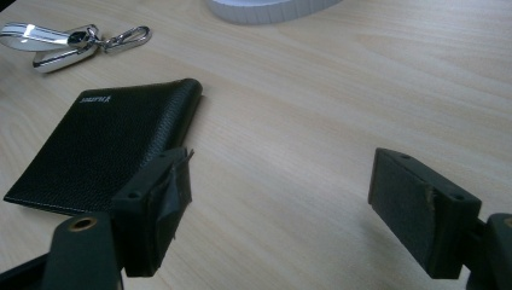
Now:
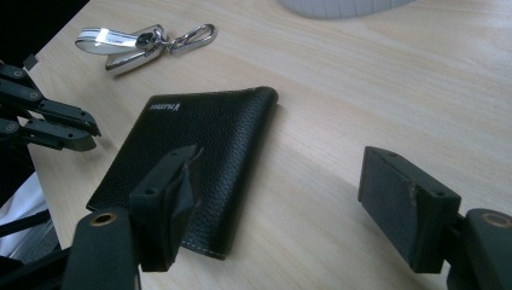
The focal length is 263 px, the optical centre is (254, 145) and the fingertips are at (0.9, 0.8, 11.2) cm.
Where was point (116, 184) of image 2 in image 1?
[41, 174]
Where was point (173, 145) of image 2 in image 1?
[101, 132]
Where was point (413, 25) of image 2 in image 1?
[313, 32]
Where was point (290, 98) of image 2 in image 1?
[213, 90]
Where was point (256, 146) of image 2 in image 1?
[181, 130]
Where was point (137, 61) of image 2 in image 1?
[69, 58]
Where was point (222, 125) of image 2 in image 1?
[150, 113]
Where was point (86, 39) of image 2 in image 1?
[11, 34]
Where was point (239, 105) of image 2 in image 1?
[167, 96]
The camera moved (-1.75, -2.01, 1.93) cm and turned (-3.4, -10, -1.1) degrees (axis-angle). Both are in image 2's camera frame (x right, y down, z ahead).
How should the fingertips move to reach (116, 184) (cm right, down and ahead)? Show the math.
Match in image 1: (41, 174)
Lens distortion: small
With the camera's turn undone = (41, 174) rotated by (3.4, 10, 1.1) degrees = (109, 153)
Parallax in y = 153 − 184 = -31 px
Pixels from centre = 153 − 145 = 8 px
Depth = (focal length × move down − pixels from centre × move ahead) ÷ parallax = (263 × (-2.01) − 8 × 1.93) ÷ (-31) = (-528.63 − 15.44) ÷ (-31) = -544.07 ÷ (-31) = 17.6 cm
Right of the camera = (x − centre x) × depth ÷ focal length = (116 − 254) × 17.6 ÷ 263 = -9.2 cm
Down from the camera = (y − centre y) × depth ÷ focal length = (184 − 145) × 17.6 ÷ 263 = 2.6 cm
From the fingertips = (right, down, depth) − fingertips = (-9.2, 2.6, 17.6) − (0.9, 0.8, 11.2) = (-10.1, 1.8, 6.4) cm
Between the fingers? no
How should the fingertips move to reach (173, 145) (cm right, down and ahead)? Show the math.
Match in image 1: (101, 132)
Lens distortion: small
With the camera's turn undone = (101, 132) rotated by (3.4, 10, 1.1) degrees = (157, 116)
Parallax in y = 116 − 145 = -29 px
Pixels from centre = 116 − 145 = -29 px
Depth = (focal length × move down − pixels from centre × move ahead) ÷ parallax = (263 × (-2.01) − (-29) × 1.93) ÷ (-29) = (-528.63 − (-55.97)) ÷ (-29) = -472.66 ÷ (-29) = 16.3 cm
Right of the camera = (x − centre x) × depth ÷ focal length = (173 − 254) × 16.3 ÷ 263 = -5.0 cm
Down from the camera = (y − centre y) × depth ÷ focal length = (145 − 145) × 16.3 ÷ 263 = 0.0 cm
From the fingertips = (right, down, depth) − fingertips = (-5.0, 0.0, 16.3) − (0.9, 0.8, 11.2) = (-5.9, -0.8, 5.1) cm
Between the fingers? no
